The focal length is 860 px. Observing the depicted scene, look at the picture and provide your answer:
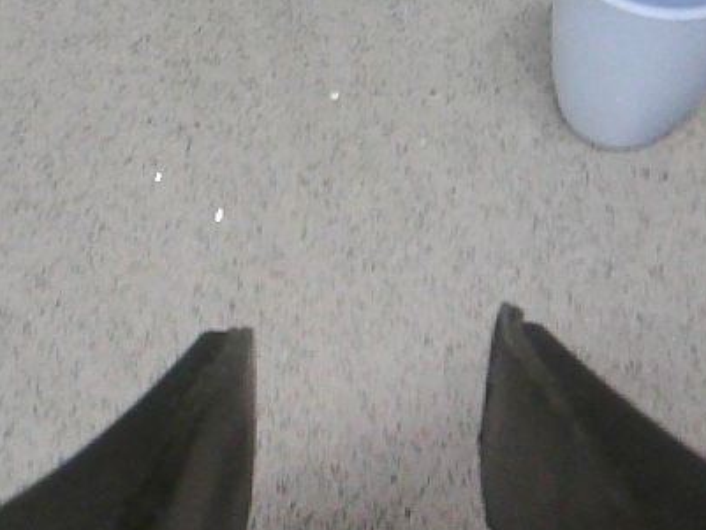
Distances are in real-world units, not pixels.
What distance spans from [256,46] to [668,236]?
223 millimetres

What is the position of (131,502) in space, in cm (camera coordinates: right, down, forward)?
(-1.9, 2.0, 7.6)

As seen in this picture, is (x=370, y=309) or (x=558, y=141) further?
(x=558, y=141)

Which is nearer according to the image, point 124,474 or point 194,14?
point 124,474

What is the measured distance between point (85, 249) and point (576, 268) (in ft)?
0.717

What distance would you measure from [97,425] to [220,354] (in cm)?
27.0

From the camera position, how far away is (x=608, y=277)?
36.6 centimetres

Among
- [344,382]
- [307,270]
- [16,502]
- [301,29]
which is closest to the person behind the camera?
[16,502]

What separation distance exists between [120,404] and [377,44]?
0.214 metres

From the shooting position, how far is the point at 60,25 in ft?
1.507

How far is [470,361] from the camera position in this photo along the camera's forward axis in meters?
0.356

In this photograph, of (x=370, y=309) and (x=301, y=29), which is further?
(x=301, y=29)

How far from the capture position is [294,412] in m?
0.353

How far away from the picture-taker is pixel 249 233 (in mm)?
391

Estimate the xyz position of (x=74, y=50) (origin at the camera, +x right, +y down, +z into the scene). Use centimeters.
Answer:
(-14.7, -11.3, 45.1)

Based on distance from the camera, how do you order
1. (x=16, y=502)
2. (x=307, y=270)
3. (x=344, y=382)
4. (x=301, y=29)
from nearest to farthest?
(x=16, y=502)
(x=344, y=382)
(x=307, y=270)
(x=301, y=29)

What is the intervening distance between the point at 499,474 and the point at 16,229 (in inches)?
13.39

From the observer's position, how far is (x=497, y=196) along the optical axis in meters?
0.389

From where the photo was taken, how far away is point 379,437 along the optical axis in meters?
0.345

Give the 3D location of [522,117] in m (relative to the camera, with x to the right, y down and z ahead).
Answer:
(0.081, -0.071, 0.407)

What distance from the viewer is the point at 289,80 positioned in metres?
0.430

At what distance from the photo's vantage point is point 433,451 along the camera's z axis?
0.341 metres

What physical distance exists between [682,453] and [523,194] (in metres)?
0.313
